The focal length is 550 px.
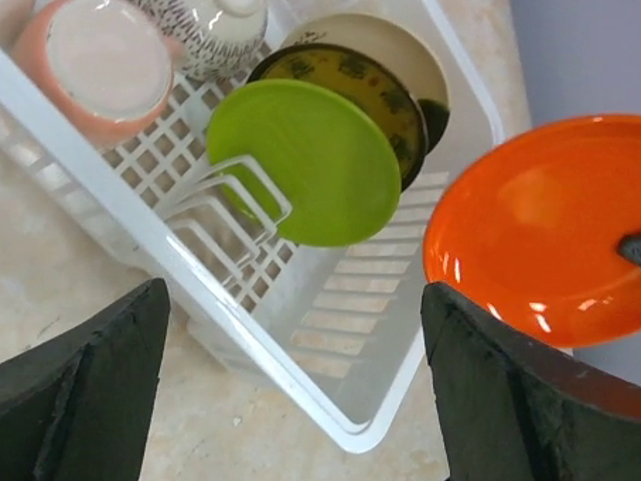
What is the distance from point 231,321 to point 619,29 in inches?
29.74

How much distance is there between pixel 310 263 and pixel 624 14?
1.986 feet

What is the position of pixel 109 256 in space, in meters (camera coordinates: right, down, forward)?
(-0.152, 0.012, 0.390)

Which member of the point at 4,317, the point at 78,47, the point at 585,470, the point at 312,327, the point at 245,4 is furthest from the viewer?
the point at 312,327

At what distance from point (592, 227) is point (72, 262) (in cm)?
32.3

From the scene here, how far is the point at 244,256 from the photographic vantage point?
1.387ft

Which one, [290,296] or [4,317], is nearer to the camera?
[4,317]

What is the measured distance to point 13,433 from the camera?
2.71 inches

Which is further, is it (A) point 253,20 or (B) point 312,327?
(B) point 312,327

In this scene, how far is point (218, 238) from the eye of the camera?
404mm

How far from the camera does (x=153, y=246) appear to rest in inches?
10.25

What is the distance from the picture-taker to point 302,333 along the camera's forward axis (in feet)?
1.493

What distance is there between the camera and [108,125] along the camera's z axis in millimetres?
299

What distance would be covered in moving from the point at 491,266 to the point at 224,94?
265 millimetres

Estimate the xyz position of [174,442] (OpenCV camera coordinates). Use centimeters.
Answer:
(-11.0, 15.2, 41.4)

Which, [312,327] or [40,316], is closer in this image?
[40,316]

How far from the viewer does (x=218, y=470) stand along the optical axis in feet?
1.433

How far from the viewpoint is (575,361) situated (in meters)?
0.095

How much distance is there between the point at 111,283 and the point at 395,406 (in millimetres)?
215

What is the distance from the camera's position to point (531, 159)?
26.4 cm

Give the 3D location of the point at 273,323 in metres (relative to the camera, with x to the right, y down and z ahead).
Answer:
(-0.040, 0.070, 0.471)

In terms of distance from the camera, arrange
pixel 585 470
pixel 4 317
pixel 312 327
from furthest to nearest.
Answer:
pixel 312 327 → pixel 4 317 → pixel 585 470

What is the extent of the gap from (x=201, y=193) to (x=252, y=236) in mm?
52
